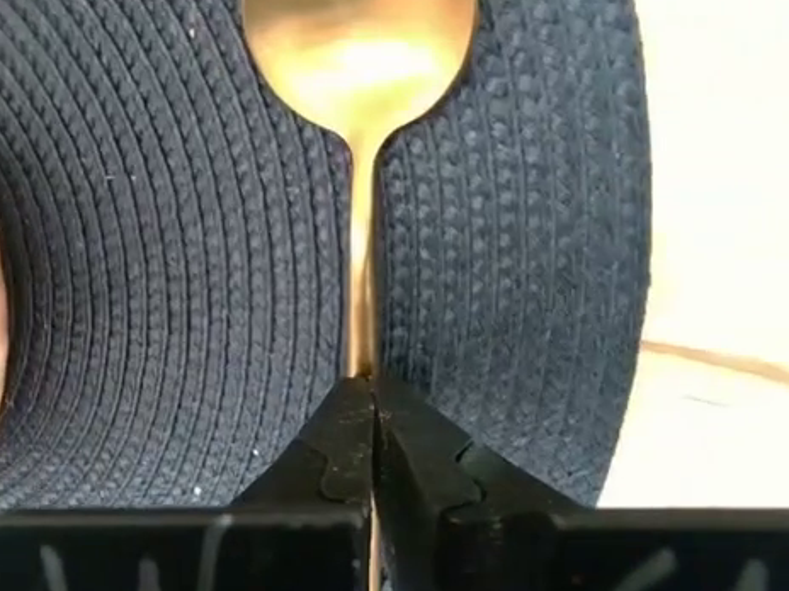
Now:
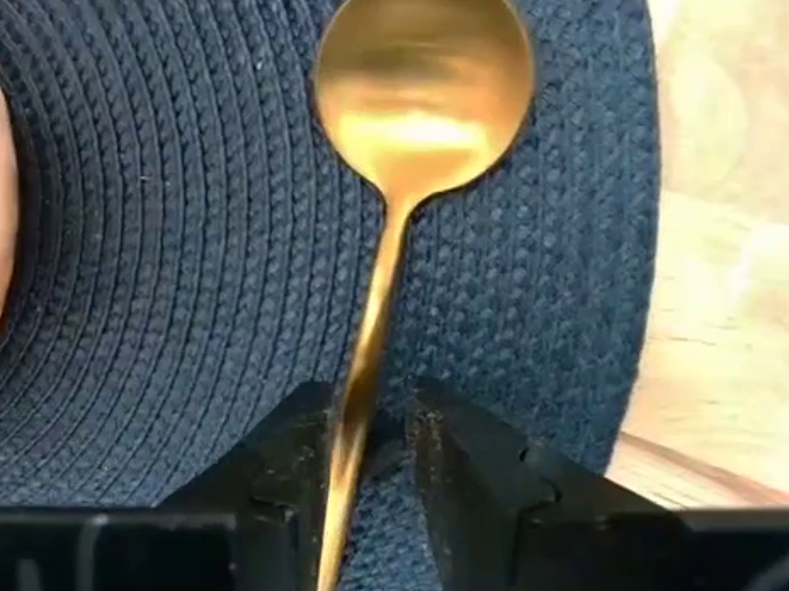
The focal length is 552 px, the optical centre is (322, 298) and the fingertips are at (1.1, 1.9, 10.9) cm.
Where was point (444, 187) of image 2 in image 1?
[406, 121]
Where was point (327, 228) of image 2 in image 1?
[298, 189]
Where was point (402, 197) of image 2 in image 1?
[364, 141]
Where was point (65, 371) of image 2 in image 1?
[85, 379]
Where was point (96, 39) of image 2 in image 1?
[26, 44]
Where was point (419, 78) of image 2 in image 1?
[357, 7]
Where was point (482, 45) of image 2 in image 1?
out of view
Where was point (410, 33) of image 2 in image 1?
out of view
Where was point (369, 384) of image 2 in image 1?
[372, 343]
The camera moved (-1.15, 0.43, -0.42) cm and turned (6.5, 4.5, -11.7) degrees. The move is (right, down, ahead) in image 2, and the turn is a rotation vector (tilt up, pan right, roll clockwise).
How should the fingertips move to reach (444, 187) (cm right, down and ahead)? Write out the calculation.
Match in image 1: (406, 121)
Lens distortion: small
Corrected for the turn = (406, 121) rotated by (-6.5, -4.5, 11.7) degrees = (387, 204)
Disparity in x = 387 - 444 = -57 px
Pixels from centre = 387 - 322 = 65 px
Depth = (focal length × move right - pixels from centre × move ahead) / disparity = (552 × (-1.15) - 65 × (-0.42)) / (-57) = (-634.8 - (-27.3)) / (-57) = -607.5 / (-57) = 10.7 cm
Right of the camera = (x - centre x) × depth / focal length = (444 - 322) × 10.7 / 552 = 2.4 cm
Down from the camera = (y - centre y) × depth / focal length = (187 - 298) × 10.7 / 552 = -2.2 cm
Offset = (right, down, depth) - fingertips = (2.4, -2.2, 10.7) - (1.1, 1.9, 10.9) = (1.3, -4.1, -0.2) cm
Between the fingers? no
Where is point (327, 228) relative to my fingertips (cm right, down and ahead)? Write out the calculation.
Match in image 1: (298, 189)
Lens distortion: small
Corrected for the turn = (298, 189) rotated by (-6.5, -4.5, 11.7) degrees = (271, 245)
Disparity in x = 271 - 327 = -56 px
Pixels from centre = 271 - 322 = -51 px
Depth = (focal length × move right - pixels from centre × move ahead) / disparity = (552 × (-1.15) - (-51) × (-0.42)) / (-56) = (-634.8 - 21.42) / (-56) = -656.22 / (-56) = 11.7 cm
Right of the camera = (x - centre x) × depth / focal length = (327 - 322) × 11.7 / 552 = 0.1 cm
Down from the camera = (y - centre y) × depth / focal length = (228 - 298) × 11.7 / 552 = -1.5 cm
Offset = (right, down, depth) - fingertips = (0.1, -1.5, 11.7) - (1.1, 1.9, 10.9) = (-1.0, -3.4, 0.8) cm
Between the fingers? no
